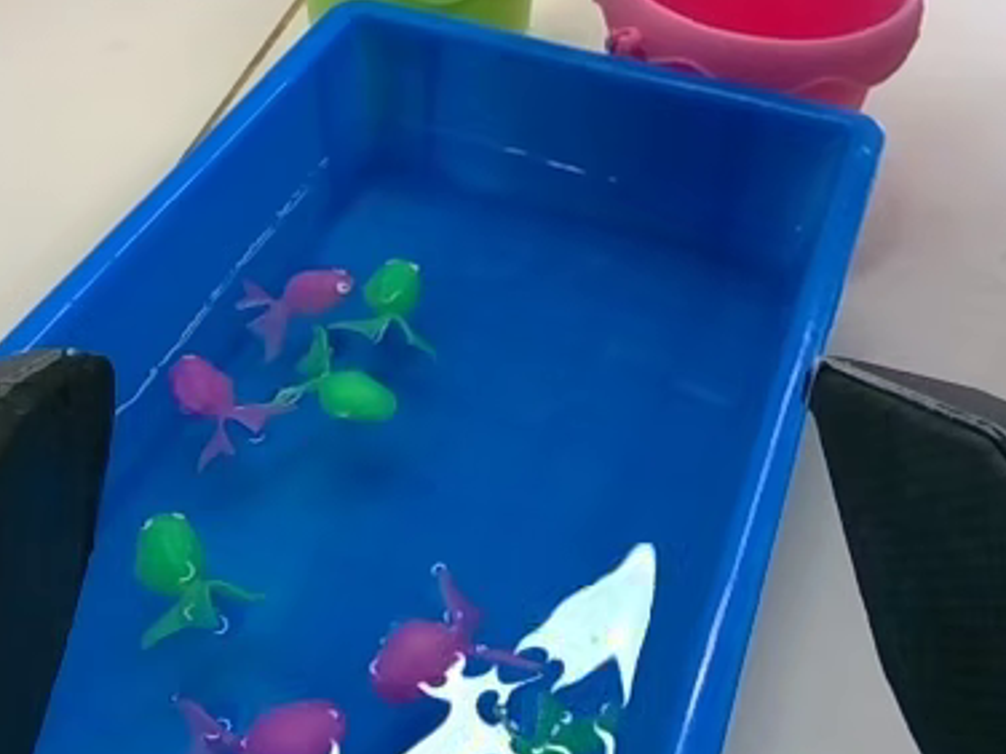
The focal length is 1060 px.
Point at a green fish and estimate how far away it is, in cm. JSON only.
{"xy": [172, 554], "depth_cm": 27.8}
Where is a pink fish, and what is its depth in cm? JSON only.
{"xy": [314, 290], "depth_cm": 35.4}
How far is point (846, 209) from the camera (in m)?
0.31
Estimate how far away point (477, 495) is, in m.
0.31
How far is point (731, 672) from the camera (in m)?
0.21
